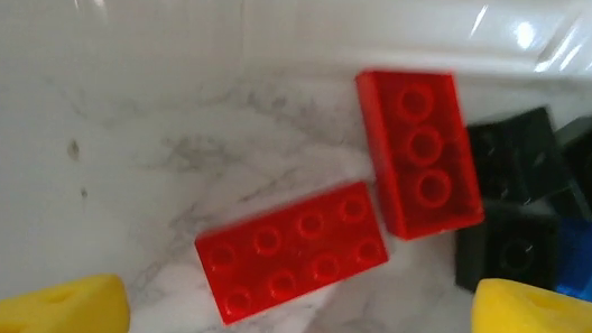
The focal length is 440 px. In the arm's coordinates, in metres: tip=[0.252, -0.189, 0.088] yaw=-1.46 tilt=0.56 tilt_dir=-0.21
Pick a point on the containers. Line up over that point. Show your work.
Containers: at (409, 20)
Going straight down, the gripper lands at: (269, 251)
Error right in the image ≈ 0.041 m
Error up in the image ≈ 0.075 m
Image right, in the arm's axes = (cos(yaw), sin(yaw)) = (cos(-1.46), sin(-1.46)) = (0.111, -0.994)
Image up, in the arm's axes = (-sin(yaw), cos(yaw)) = (0.994, 0.111)
Move = error right × image right + error up × image up = 0.041 × (0.111, -0.994) + 0.075 × (0.994, 0.111) = (0.079, -0.032) m
New position = tip + move = (0.252, -0.189) + (0.079, -0.032) = (0.331, -0.221) m
Distance to move = √(0.079² + (-0.032)²) = 0.085 m
Already lined up (within 0.02 m)? 0.085 ≥ 0.02, so no
